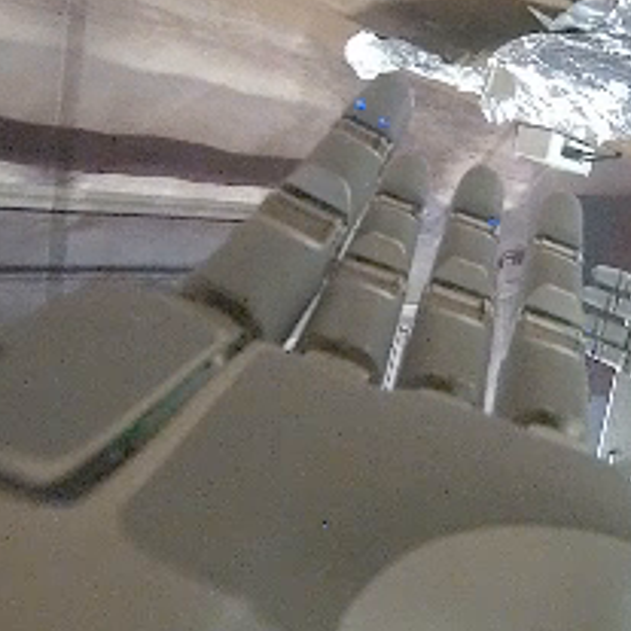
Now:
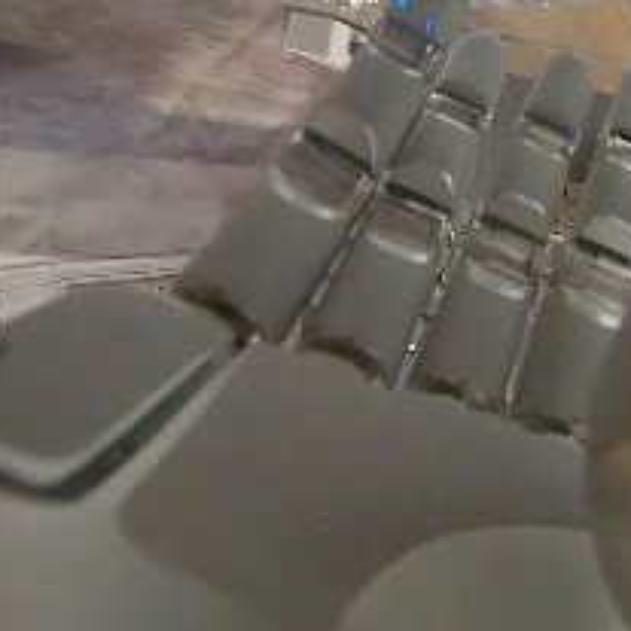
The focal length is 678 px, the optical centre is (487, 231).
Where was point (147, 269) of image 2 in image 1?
hidden
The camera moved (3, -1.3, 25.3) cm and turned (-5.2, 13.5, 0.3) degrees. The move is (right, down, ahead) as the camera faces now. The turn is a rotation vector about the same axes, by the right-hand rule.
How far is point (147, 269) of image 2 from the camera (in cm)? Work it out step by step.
In image 1: hidden, so can't triangulate
Depth by eye ≈ 66.8 cm
